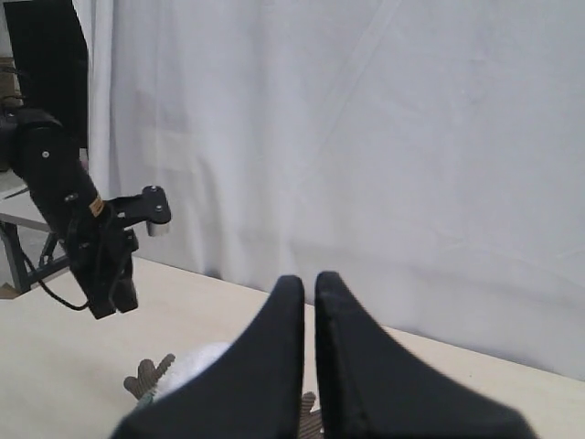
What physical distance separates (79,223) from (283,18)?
17.96 inches

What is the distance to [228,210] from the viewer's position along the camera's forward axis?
861mm

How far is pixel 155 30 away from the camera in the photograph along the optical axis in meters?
0.806

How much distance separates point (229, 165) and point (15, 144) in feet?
1.452

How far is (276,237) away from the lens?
833 mm

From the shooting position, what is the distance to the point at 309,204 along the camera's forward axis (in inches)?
30.87

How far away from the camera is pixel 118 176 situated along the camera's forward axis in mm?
942

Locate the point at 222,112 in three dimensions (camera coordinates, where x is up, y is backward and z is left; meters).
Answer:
(0.157, -0.802, 0.123)

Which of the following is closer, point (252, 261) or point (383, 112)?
point (383, 112)

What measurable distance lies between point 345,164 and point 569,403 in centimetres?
46.0

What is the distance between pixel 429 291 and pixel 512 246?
0.146m

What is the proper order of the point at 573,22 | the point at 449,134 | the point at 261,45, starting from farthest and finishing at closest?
the point at 261,45
the point at 449,134
the point at 573,22

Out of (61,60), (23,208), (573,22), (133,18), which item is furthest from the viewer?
(23,208)

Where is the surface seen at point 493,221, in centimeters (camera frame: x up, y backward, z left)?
(-3.0, -65.9, -29.2)

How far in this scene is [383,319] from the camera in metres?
0.779

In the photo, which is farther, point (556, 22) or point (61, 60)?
point (61, 60)

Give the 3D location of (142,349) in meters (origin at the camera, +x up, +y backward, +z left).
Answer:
(-0.230, -0.702, 0.231)

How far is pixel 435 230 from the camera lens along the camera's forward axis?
69.9cm

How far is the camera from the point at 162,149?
2.853 feet

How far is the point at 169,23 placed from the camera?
79.1 cm

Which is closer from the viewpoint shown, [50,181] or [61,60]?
[50,181]

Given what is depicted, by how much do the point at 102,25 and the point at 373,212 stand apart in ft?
1.896

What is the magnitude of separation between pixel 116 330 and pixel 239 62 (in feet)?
1.610
